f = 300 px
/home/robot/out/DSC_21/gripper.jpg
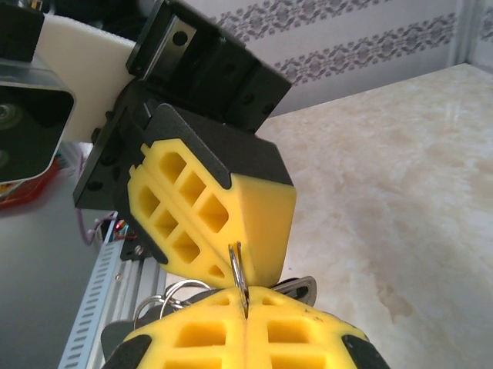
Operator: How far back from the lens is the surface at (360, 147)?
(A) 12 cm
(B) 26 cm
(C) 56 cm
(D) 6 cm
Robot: C
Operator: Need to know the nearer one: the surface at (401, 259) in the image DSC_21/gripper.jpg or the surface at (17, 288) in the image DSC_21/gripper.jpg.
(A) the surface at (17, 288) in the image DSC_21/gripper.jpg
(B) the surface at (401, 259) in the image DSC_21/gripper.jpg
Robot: B
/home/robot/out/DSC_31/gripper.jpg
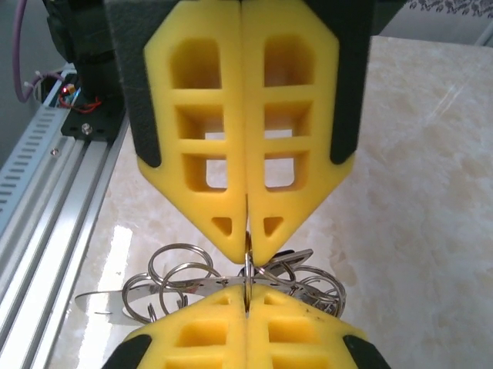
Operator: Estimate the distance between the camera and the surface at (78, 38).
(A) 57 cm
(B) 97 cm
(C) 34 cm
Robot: C
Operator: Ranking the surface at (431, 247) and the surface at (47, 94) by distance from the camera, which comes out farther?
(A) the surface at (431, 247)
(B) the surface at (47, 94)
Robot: B
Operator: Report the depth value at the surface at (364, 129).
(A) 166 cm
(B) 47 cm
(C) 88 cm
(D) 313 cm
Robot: B
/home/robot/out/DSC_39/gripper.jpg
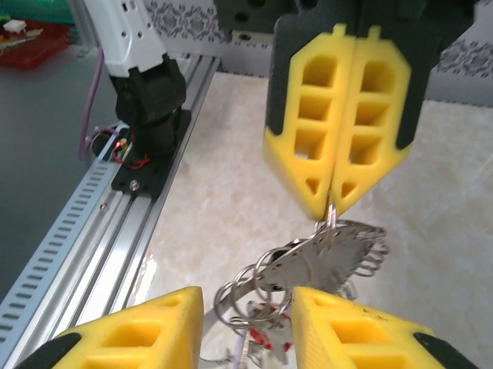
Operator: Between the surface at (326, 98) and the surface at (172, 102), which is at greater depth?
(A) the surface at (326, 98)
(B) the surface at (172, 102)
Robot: B
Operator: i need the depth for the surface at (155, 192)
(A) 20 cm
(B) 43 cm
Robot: B
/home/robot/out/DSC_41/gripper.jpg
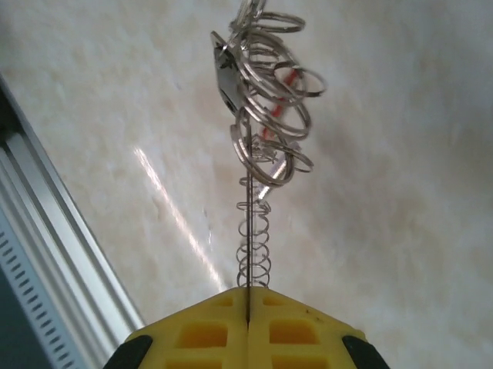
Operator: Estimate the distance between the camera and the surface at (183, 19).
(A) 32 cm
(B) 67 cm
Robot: A
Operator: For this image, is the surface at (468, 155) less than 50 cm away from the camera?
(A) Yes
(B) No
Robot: A
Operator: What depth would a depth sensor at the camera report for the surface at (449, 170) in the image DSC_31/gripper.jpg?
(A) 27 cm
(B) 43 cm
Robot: B
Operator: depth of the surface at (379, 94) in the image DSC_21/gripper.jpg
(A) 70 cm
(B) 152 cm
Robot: A
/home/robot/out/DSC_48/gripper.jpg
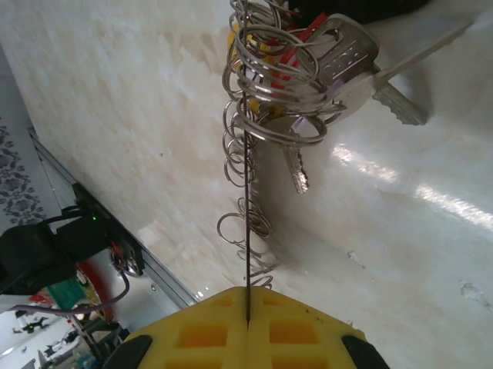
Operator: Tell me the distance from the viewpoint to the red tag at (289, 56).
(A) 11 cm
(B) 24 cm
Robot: A
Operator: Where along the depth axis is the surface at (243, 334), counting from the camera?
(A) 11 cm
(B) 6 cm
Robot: B
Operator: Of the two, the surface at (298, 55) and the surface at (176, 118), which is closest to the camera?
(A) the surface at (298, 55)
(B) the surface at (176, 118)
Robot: A
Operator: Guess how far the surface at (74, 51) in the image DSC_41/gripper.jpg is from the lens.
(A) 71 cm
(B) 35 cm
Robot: B
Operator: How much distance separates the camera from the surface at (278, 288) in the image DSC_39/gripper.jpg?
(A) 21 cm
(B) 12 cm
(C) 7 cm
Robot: B
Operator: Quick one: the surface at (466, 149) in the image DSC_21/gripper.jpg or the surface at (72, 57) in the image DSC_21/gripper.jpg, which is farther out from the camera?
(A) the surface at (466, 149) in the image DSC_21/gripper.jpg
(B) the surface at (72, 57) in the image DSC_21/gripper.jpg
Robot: A
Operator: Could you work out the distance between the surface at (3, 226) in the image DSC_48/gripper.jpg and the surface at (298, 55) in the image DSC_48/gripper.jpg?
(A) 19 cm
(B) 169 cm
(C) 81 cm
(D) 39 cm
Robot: C
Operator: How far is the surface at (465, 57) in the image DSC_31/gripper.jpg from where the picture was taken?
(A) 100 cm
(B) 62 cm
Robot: B
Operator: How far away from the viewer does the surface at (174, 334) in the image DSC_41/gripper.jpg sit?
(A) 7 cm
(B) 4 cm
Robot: A
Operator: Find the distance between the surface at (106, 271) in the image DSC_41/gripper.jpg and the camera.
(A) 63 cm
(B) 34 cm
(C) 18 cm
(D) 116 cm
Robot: B
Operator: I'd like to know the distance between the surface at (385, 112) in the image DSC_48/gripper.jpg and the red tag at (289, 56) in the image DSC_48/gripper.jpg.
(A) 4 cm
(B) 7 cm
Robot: A
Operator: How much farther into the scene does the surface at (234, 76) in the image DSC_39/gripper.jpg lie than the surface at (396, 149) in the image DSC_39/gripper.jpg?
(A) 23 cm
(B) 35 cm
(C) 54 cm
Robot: C
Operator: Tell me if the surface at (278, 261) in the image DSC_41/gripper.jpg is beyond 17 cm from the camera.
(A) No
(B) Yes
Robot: B
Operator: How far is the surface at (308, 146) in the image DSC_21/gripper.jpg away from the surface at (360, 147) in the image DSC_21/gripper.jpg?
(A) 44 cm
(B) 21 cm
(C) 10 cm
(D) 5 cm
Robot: C
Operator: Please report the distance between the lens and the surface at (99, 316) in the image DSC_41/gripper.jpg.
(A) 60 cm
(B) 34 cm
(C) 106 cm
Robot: B
